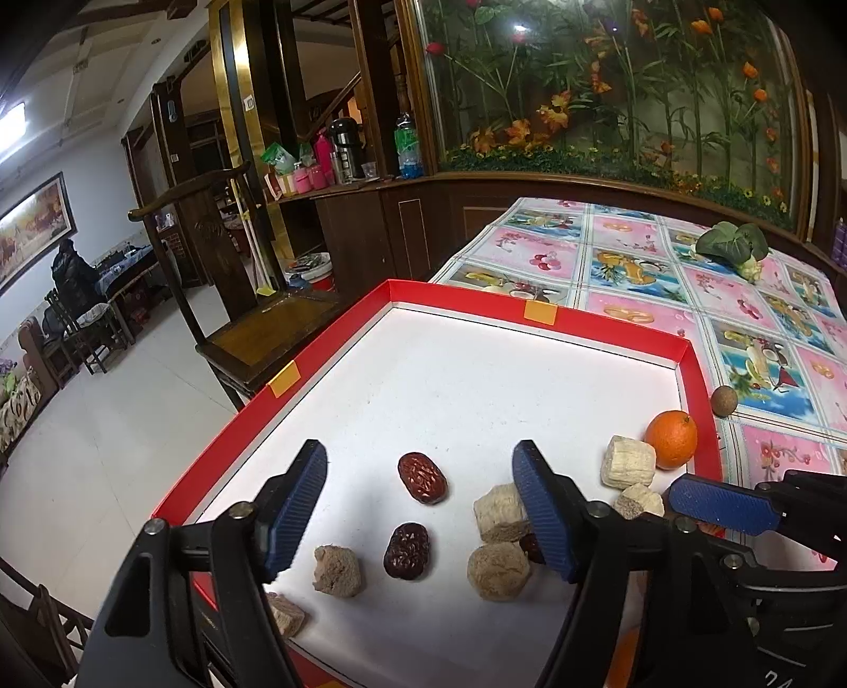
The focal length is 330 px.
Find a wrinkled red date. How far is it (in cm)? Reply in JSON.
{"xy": [422, 476], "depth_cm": 14.3}
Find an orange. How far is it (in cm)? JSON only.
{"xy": [672, 433], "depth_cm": 12.8}
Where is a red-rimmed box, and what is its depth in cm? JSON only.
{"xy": [225, 457], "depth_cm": 16.0}
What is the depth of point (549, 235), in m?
0.441
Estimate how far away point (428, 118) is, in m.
1.145
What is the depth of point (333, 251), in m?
1.622
